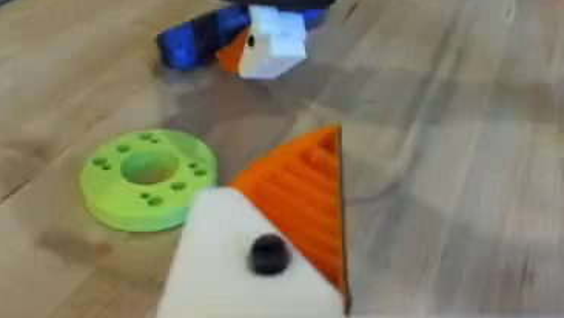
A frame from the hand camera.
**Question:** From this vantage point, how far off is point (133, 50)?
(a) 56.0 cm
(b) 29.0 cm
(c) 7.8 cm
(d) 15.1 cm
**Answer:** (a)

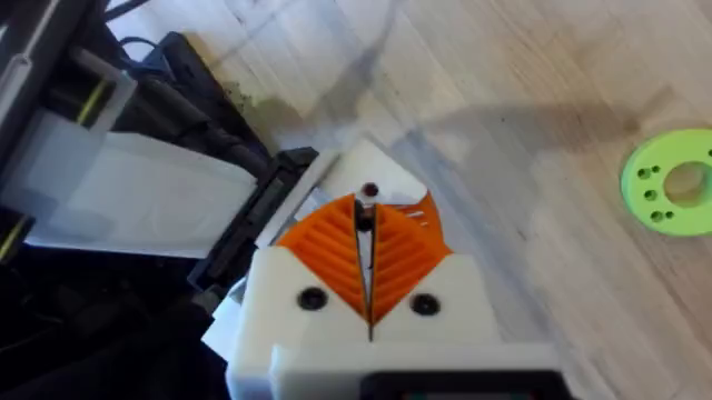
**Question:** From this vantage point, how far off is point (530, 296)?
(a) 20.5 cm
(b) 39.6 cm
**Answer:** (b)

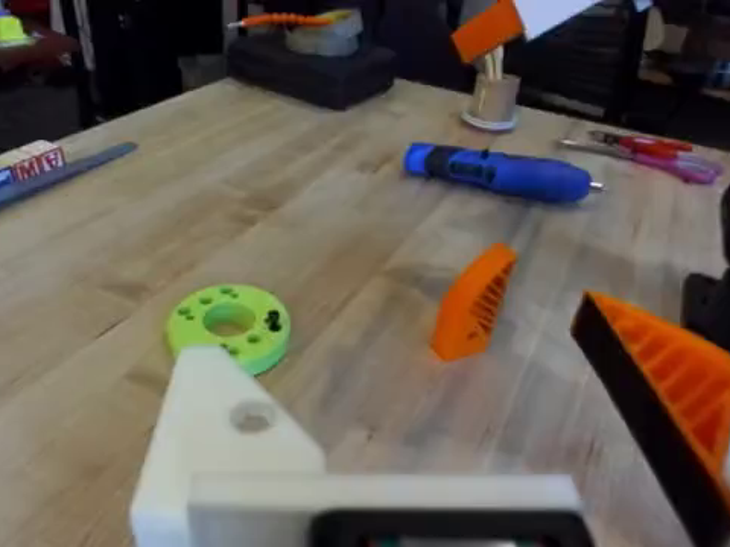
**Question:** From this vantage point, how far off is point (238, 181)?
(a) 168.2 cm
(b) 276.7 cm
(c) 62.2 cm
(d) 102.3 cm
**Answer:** (c)

